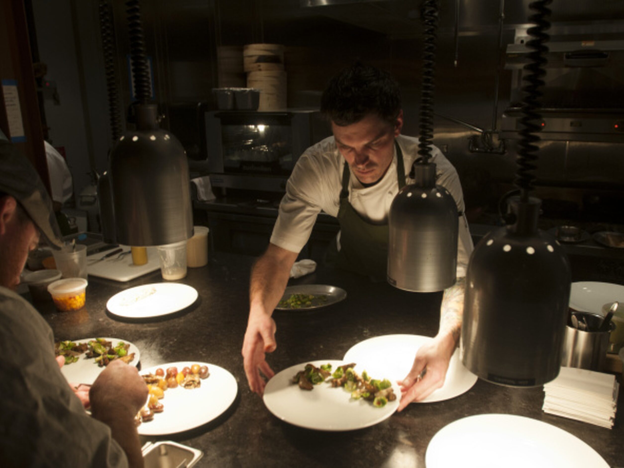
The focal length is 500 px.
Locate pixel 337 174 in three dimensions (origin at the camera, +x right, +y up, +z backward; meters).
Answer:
(0.13, 0.29, -2.42)

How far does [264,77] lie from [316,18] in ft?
2.49

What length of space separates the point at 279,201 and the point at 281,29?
178 cm

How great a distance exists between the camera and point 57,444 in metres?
0.87

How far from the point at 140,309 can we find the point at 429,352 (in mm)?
1219

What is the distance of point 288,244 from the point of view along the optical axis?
2.24 meters

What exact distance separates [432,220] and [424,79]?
0.29 meters

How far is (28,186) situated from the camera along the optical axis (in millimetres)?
1054

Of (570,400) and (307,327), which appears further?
(307,327)

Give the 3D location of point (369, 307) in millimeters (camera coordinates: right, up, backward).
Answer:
(238, -303, -2053)

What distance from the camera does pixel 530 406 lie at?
1.38 m

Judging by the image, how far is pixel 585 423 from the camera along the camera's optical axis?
4.26 feet

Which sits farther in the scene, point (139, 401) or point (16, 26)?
point (16, 26)

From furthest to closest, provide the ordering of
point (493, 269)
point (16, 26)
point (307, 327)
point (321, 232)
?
point (321, 232)
point (16, 26)
point (307, 327)
point (493, 269)

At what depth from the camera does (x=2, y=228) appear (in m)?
1.03

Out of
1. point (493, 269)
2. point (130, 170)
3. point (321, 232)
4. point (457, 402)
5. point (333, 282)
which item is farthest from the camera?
point (321, 232)

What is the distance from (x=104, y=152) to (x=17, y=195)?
536cm

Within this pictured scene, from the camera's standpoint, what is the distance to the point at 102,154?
5.97 meters

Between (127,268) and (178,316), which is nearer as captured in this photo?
(178,316)

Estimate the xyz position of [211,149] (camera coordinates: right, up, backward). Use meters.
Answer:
(-0.88, 0.74, -4.41)

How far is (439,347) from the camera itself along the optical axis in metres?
1.46

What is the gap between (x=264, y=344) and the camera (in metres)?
1.66

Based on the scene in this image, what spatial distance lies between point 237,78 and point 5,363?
4661 mm
